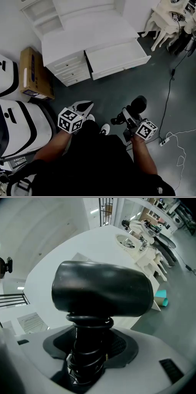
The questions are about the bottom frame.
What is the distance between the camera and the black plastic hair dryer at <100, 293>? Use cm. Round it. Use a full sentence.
The black plastic hair dryer at <100, 293> sits 7 cm from the camera.

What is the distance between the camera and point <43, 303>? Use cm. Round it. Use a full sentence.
Point <43, 303> sits 131 cm from the camera.

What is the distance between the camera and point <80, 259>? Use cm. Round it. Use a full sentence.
Point <80, 259> sits 123 cm from the camera.

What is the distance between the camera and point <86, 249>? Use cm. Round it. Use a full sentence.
Point <86, 249> sits 121 cm from the camera.

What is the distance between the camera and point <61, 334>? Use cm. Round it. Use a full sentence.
Point <61, 334> sits 6 cm from the camera.

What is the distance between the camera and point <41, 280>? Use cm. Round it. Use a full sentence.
Point <41, 280> sits 127 cm from the camera.

